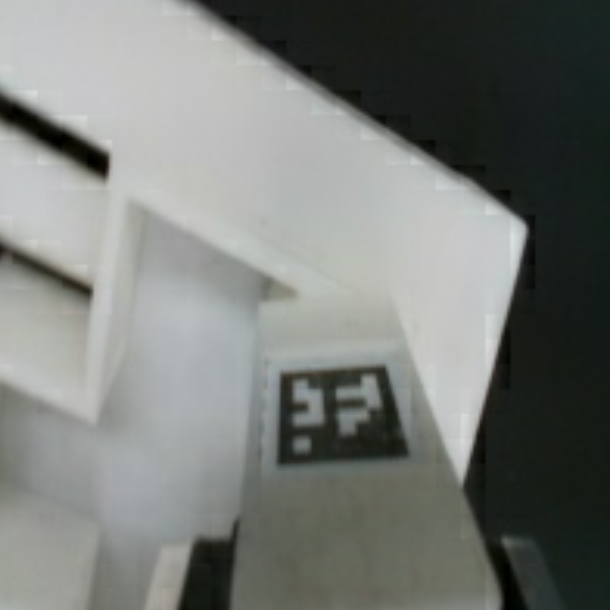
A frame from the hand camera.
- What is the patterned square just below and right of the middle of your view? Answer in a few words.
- A black-and-white fiducial marker
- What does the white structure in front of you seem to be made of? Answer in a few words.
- Smooth white plastic, it seems
- What's the camera depth reading for the spot at pixel (175,431) (centimetres)? Answer in JSON.
- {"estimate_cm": 14.6}
- Estimate depth: the spot at (343,434). I need it in centimetres. Answer in JSON.
- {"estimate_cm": 7.6}
- Which has more distance from the camera: the spot at pixel (515,135) or the spot at pixel (154,104)? Answer in JSON.
- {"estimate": "spot at pixel (515,135)"}
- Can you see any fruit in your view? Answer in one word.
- No
